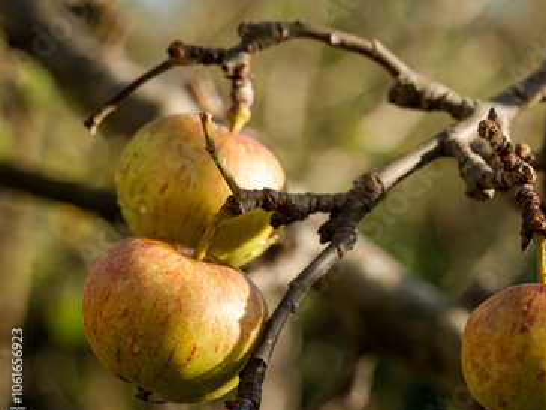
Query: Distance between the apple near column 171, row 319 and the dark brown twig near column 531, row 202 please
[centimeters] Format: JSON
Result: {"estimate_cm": 12.0}
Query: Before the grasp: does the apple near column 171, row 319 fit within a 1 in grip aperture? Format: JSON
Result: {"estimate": false}
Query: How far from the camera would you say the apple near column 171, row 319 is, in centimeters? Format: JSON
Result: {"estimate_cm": 34.2}
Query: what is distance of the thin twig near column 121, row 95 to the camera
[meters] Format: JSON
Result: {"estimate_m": 0.391}
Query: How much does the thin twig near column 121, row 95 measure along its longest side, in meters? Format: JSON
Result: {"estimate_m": 0.039}
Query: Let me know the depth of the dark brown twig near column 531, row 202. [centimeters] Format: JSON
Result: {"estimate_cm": 32.4}
